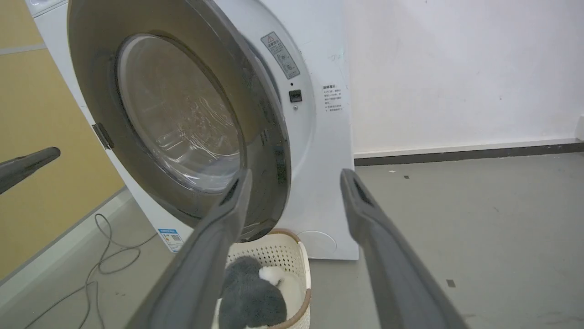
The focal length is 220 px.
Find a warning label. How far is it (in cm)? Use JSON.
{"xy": [270, 40], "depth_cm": 37.7}
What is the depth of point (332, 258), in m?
0.62
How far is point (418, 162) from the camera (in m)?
0.98
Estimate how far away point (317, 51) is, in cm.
35.7
